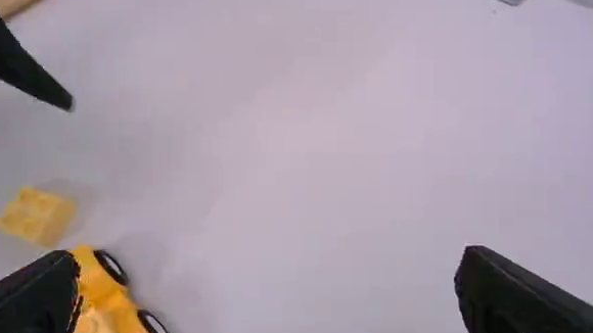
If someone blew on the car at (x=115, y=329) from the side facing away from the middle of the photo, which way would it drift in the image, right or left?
right
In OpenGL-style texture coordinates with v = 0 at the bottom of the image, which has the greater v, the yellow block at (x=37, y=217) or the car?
the yellow block
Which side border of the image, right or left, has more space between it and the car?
right
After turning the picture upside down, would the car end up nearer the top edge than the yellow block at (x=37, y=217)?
yes
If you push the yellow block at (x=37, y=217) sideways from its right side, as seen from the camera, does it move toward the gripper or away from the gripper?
away from the gripper
